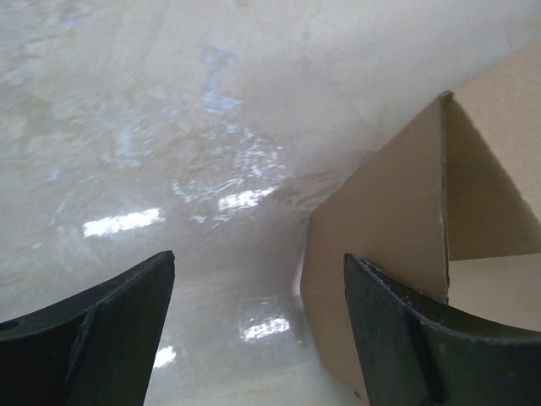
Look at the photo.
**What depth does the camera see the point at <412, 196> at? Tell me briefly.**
4.6 inches, roughly.

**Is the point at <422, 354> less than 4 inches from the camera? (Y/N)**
Y

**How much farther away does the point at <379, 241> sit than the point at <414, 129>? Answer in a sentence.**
Depth difference is 0.9 inches.

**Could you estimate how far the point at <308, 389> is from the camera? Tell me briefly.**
Somewhere near 10.4 inches.

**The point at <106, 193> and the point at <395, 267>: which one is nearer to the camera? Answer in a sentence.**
The point at <395, 267> is in front.

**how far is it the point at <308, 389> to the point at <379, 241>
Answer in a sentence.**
I'd say 7.2 inches.

